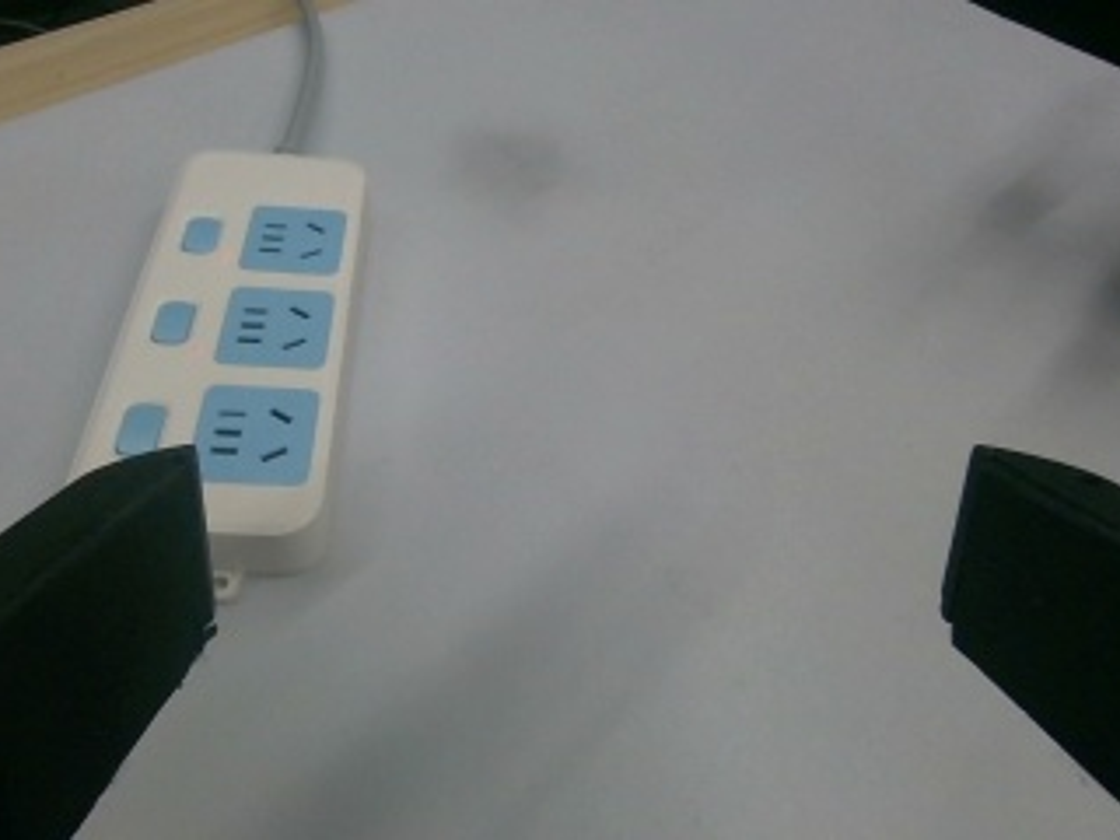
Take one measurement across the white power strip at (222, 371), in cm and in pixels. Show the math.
Actual size ≈ 7.0 cm
Opposite edges: (114, 358), (340, 387)
Apparent size = √((340 - 114)² + (387 - 358)²) = 228 px
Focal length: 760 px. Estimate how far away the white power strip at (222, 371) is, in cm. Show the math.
Depth = focal length · actual size / apparent size = 760 · 7.0 / 228 = 23.3 cm
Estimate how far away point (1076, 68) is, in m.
0.48
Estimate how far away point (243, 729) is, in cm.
20.7
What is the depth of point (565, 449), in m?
0.27
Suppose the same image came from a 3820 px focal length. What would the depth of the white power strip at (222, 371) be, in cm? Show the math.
Depth = focal length · actual size / apparent size = 3820 · 7.0 / 228 = 117.3 cm
